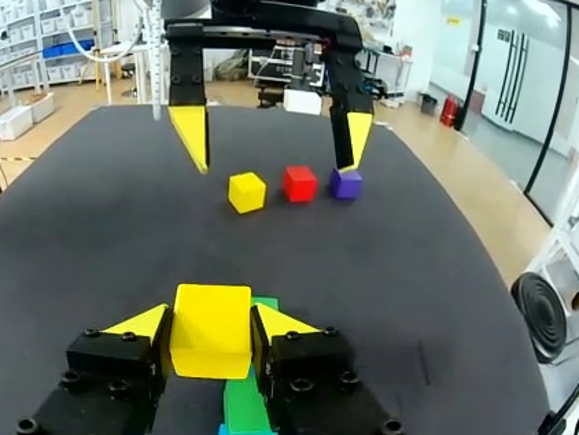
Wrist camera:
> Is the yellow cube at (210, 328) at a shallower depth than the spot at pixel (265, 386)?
No
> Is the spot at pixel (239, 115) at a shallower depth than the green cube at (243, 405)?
No
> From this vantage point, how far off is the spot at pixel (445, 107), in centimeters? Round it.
387 centimeters or so.
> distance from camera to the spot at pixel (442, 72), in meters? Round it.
Depth: 3.99 meters.
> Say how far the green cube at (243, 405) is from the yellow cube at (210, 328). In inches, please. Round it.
I get 2 inches.
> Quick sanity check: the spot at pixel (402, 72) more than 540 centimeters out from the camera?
No
